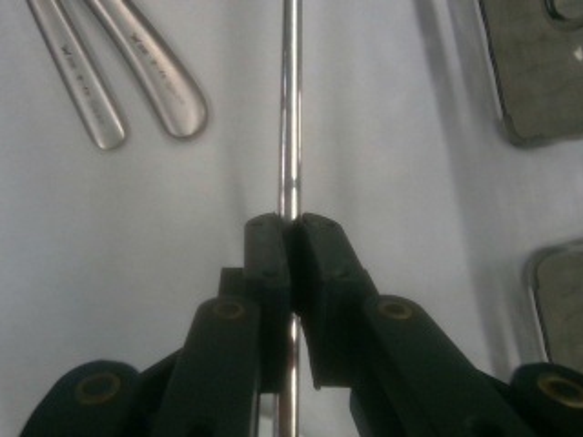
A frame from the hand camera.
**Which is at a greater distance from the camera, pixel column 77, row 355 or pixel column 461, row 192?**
Pixel column 461, row 192

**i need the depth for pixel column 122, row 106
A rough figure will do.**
About 138 millimetres

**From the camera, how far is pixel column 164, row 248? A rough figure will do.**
About 144 millimetres

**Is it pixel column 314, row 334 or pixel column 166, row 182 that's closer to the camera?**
Pixel column 314, row 334

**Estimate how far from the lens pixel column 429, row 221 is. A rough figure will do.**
About 160 millimetres

